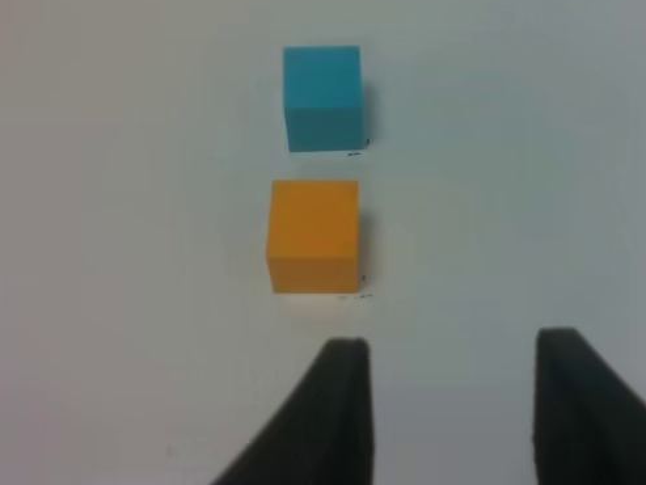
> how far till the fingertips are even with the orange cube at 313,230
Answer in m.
0.226
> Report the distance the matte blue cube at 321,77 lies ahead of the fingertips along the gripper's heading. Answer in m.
0.303
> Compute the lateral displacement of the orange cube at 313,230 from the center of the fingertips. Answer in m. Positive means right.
-0.044
